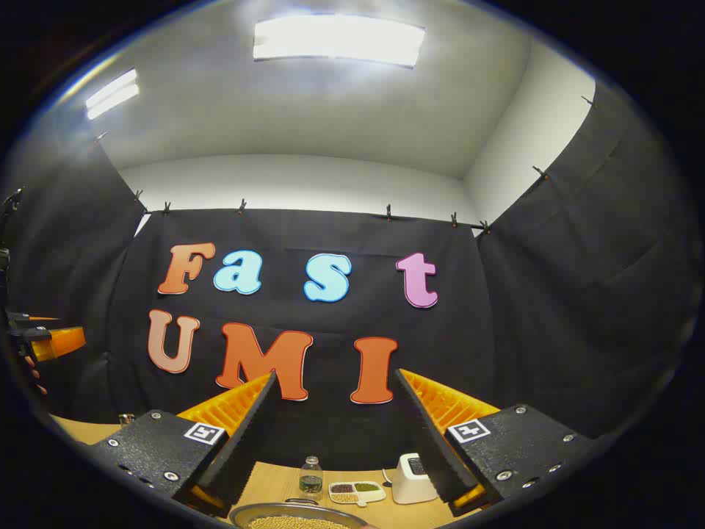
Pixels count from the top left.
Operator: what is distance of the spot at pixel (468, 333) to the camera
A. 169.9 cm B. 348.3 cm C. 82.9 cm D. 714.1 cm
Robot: C.
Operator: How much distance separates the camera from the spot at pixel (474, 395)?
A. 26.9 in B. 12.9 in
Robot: A.
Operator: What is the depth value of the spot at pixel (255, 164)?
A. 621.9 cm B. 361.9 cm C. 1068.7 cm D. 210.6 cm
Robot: D.
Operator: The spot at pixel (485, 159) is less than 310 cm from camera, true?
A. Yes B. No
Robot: A.
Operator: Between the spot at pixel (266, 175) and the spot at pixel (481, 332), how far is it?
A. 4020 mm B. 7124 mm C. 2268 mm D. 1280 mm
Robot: C.
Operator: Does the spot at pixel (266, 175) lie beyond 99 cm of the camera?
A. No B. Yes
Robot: B.
